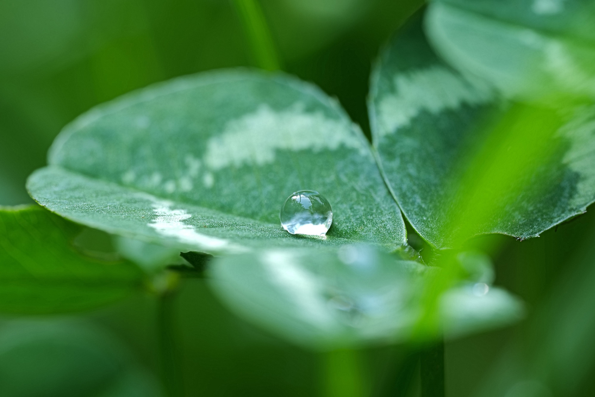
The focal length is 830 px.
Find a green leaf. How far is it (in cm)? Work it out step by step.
Location: (217, 165)
Edge pixels: (36, 171), (375, 168)
Size in the image = √((375 − 36)² + (171 − 168)²) = 339 px
Actual size ≈ 2.0 cm
Depth = focal length × actual size ÷ size in the image = 830 × 2.0 ÷ 339 = 4.9 cm
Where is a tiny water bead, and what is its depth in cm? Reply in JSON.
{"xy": [306, 214], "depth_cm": 4.3}
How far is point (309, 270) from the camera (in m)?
0.035
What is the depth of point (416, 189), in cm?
4.6
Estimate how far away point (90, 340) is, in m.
0.067
